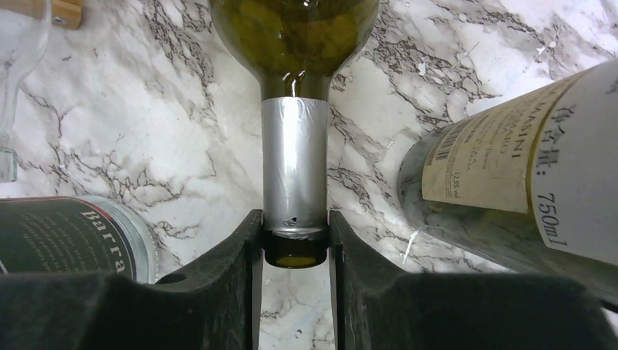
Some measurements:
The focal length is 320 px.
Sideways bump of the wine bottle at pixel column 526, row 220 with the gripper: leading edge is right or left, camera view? Right
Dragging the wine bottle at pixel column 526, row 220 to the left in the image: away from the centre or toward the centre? Toward the centre
